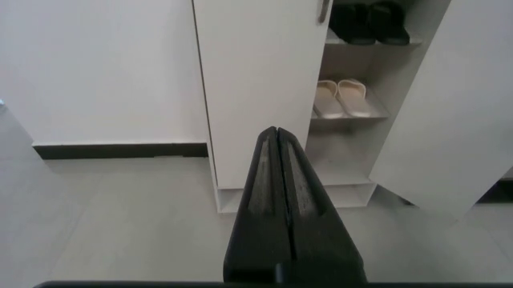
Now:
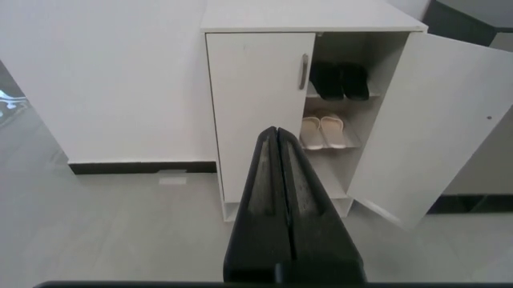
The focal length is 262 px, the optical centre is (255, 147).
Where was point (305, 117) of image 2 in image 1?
[320, 79]
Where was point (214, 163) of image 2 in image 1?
[205, 145]
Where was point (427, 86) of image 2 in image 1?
[504, 11]
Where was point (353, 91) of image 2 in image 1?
[387, 34]
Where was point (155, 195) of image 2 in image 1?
[135, 183]
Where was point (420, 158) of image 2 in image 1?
[479, 123]
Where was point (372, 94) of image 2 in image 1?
[412, 39]
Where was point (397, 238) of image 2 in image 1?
[431, 233]
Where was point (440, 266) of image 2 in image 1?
[489, 269]
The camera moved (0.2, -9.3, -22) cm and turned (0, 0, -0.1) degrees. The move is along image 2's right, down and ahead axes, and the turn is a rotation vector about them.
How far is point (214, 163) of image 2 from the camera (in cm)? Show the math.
Match in image 1: (205, 145)
Lens distortion: small
Without the rotation = (205, 145) rotated by (0, 0, 0.1) degrees = (205, 145)
Disparity in y = 145 - 163 = -18 px
Pixels from centre = 145 - 147 = -2 px
Depth = (focal length · move down - pixels from centre · move ahead) / disparity = (262 · (-9.3) - (-2) · (-22)) / (-18) = (-2436.6 - 44) / (-18) = -2480.6 / (-18) = 137.8 cm
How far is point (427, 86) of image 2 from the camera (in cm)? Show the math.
Match in image 1: (504, 11)
Lens distortion: small
Without the rotation = (504, 11) rotated by (0, 0, 0.1) degrees = (504, 11)
Disparity in x = 504 - 427 = 77 px
Pixels from centre = 504 - 255 = 249 px
Depth = (focal length · move right - pixels from centre · move ahead) / disparity = (262 · 0.2 - 249 · (-22)) / 77 = (52.4 - (-5478)) / 77 = 5530.4 / 77 = 71.8 cm
